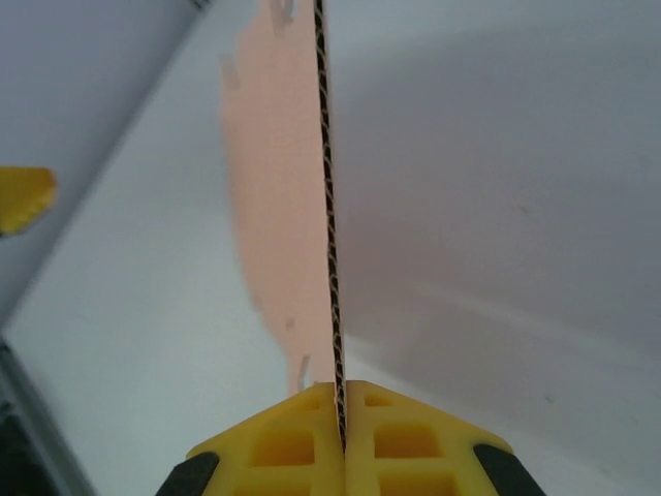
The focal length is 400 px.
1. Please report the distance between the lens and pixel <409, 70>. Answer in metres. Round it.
0.40 m from the camera.
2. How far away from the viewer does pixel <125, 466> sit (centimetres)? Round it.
37 cm or so.
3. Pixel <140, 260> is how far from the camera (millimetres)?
Roughly 509 mm from the viewpoint.
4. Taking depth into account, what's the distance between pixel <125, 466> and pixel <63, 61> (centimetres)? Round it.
Best guess: 59 cm.
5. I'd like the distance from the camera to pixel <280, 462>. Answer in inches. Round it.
3 in or so.
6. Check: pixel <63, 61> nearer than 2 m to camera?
yes
